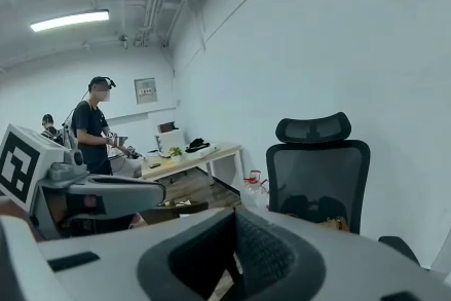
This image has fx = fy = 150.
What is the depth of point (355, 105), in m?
0.716
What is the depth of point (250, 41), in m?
1.262
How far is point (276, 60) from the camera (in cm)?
108.3
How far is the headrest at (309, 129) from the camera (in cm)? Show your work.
Physical size ≈ 34.9 cm
Edge pixels: (275, 133), (350, 125)
Size in the image = √((350 − 275)² + (133 − 125)²) = 75 px
Depth = focal length × physical size ÷ size in the image = 150 × 34.9 ÷ 75 = 69.8 cm
